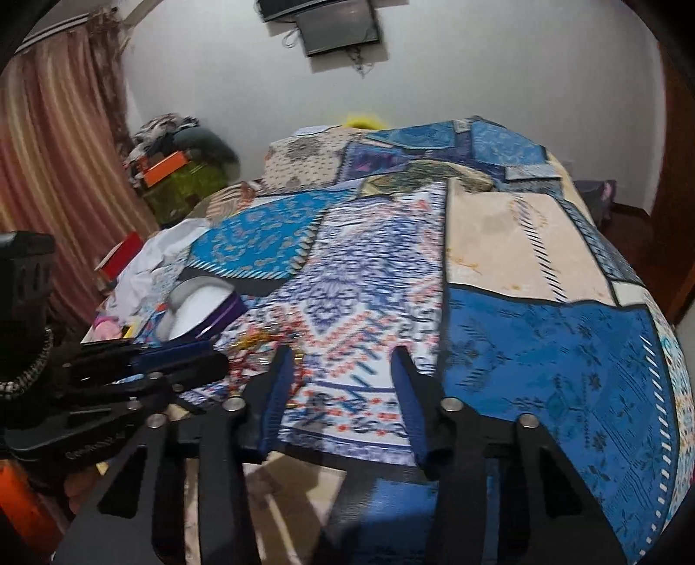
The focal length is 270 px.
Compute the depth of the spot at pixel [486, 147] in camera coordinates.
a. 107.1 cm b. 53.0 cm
b
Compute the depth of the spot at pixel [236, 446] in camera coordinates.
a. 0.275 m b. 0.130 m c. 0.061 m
c
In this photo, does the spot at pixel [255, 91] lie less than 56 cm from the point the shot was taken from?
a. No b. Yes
a
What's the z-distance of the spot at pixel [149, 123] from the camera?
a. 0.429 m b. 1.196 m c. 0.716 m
b
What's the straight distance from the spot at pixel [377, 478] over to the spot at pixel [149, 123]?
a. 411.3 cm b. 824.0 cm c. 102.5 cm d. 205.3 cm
d
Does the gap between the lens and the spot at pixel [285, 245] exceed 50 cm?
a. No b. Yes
a
